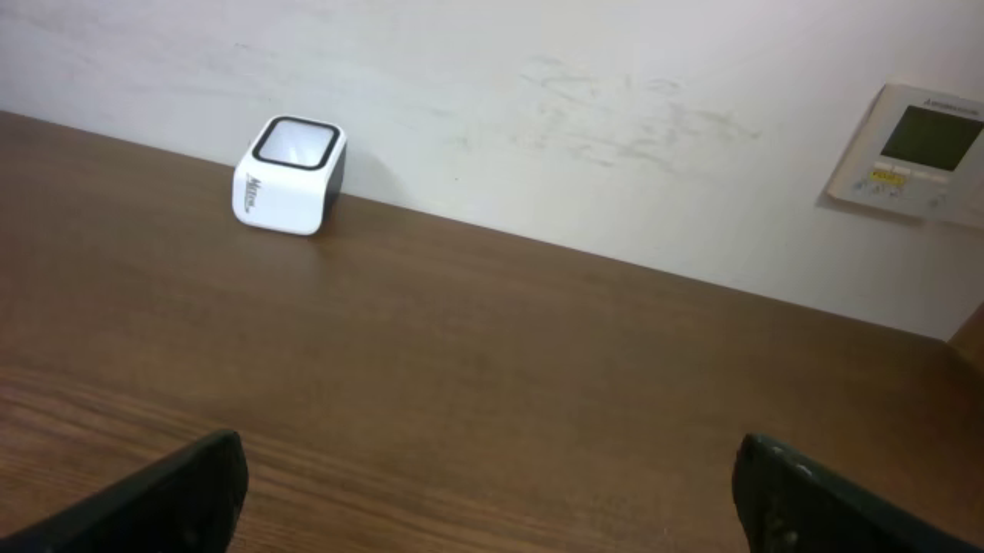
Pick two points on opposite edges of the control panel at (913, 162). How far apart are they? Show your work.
Actual span ≈ 13.2 cm
Endpoints: (903, 214), (928, 91)
Span in the image = √((928 - 903)² + (214 - 91)²) = 126 px
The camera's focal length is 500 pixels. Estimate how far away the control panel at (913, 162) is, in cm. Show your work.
Distance from the camera = focal length × actual span / span in the image = 500 × 13.2 / 126 = 52.4 cm
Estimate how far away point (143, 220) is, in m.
0.481
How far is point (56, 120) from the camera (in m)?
0.648
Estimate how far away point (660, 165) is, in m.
0.575
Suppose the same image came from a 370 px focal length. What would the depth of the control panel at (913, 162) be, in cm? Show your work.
Distance from the camera = focal length × actual span / span in the image = 370 × 13.2 / 126 = 38.8 cm
